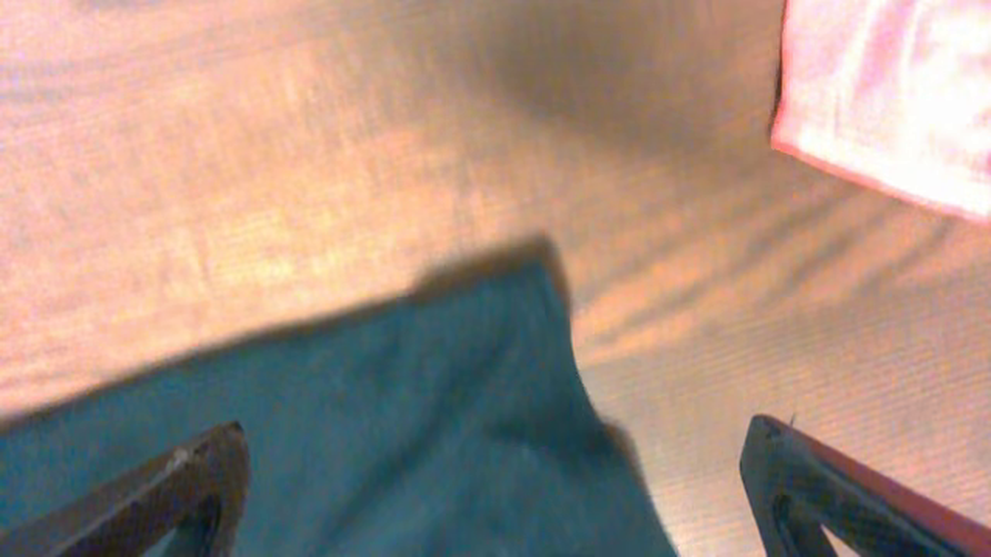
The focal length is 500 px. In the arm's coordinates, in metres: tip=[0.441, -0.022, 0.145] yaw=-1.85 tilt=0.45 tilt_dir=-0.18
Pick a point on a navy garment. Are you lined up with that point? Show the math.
Navy garment: at (431, 447)
Going straight down, the gripper lands at: (507, 353)
Offset right in the image ≈ -0.038 m
Offset up in the image ≈ -0.048 m
Image right, in the arm's axes = (cos(yaw), sin(yaw)) = (cos(-1.85), sin(-1.85)) = (-0.276, -0.961)
Image up, in the arm's axes = (-sin(yaw), cos(yaw)) = (0.961, -0.276)
Move = offset right × image right + offset up × image up = -0.038 × (-0.276, -0.961) + (-0.048) × (0.961, -0.276) = (-0.036, 0.050) m
Target = tip + move = (0.441, -0.022) + (-0.036, 0.050) = (0.405, 0.028) m
Length of the move = √((-0.036)² + 0.050²) = 0.062 m
Lined up (within 0.02 m)? 0.062 ≥ 0.02, so no
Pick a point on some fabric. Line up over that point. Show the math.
Fabric: at (883, 118)
Going straight down, the gripper lands at: (507, 353)
Offset right in the image ≈ 0.175 m
Offset up in the image ≈ 0.112 m
Image right, in the arm's axes = (cos(yaw), sin(yaw)) = (cos(-1.85), sin(-1.85)) = (-0.276, -0.961)
Image up, in the arm's axes = (-sin(yaw), cos(yaw)) = (0.961, -0.276)
Move = offset right × image right + offset up × image up = 0.175 × (-0.276, -0.961) + 0.112 × (0.961, -0.276) = (0.059, -0.199) m
Target = tip + move = (0.441, -0.022) + (0.059, -0.199) = (0.500, -0.221) m
Length of the move = √(0.059² + (-0.199)²) = 0.208 m
Lined up to begin with (within 0.02 m)? 0.208 ≥ 0.02, so no
